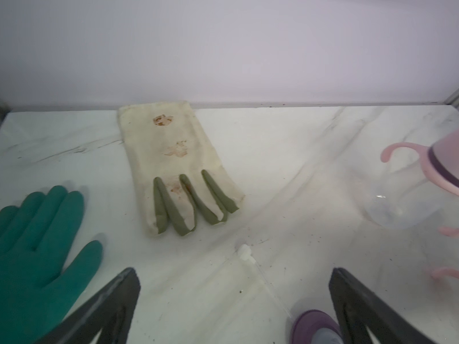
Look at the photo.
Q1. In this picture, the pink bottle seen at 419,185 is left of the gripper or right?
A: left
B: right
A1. B

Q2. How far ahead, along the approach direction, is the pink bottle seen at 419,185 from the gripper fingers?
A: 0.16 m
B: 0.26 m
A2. A

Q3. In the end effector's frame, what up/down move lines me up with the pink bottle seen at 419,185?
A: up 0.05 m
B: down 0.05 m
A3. B

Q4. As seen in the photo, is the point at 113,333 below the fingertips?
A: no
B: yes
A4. B

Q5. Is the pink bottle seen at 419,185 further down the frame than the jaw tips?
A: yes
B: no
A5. B

